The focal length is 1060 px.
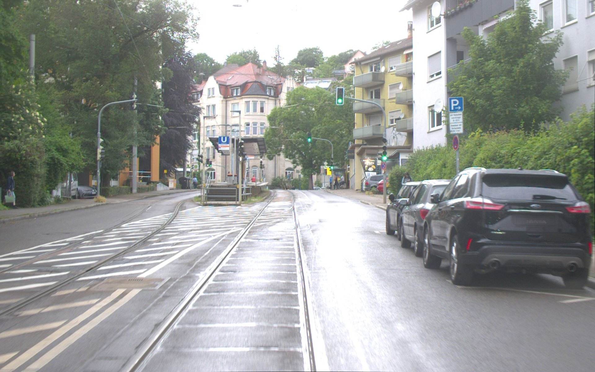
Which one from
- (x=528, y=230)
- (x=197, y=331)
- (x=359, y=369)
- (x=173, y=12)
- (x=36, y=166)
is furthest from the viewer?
(x=173, y=12)

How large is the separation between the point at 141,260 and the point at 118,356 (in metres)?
10.1

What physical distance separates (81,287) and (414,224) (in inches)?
390

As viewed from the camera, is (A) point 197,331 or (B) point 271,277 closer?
(A) point 197,331

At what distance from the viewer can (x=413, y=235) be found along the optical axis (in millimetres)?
22909

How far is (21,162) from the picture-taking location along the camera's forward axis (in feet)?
163

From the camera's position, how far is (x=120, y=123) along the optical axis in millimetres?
73428

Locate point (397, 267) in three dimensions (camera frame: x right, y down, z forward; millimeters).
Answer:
(1766, 1456, 18367)

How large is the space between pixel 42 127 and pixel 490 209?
40763mm

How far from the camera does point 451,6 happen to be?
56.2 metres

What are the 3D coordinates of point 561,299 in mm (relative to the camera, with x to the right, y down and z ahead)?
(3610, 1579, 14437)

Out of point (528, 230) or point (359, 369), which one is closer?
point (359, 369)

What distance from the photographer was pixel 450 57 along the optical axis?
5646cm

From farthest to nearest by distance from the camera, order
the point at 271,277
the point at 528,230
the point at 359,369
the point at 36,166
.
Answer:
the point at 36,166 → the point at 271,277 → the point at 528,230 → the point at 359,369

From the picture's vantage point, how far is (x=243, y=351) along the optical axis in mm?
9392

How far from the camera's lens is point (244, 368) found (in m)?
8.46

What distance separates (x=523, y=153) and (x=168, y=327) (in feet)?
69.0

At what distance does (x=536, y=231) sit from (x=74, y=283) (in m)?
6.56

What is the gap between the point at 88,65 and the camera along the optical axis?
7375cm

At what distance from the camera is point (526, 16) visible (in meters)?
42.0

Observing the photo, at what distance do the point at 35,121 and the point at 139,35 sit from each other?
23.4m

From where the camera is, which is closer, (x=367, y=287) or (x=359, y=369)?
(x=359, y=369)

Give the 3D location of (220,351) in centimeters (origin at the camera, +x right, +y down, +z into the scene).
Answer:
(-66, 148, 939)
